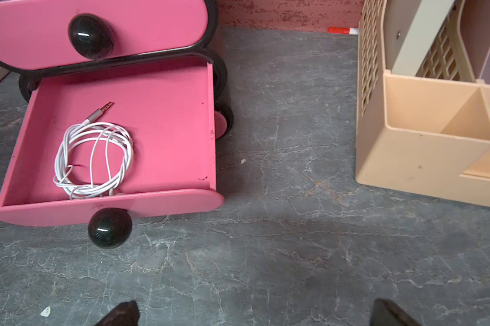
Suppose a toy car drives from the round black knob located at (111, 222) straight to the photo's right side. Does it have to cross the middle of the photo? Yes
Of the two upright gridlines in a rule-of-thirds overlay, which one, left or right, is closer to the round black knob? Left
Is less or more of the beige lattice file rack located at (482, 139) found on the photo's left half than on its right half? Less
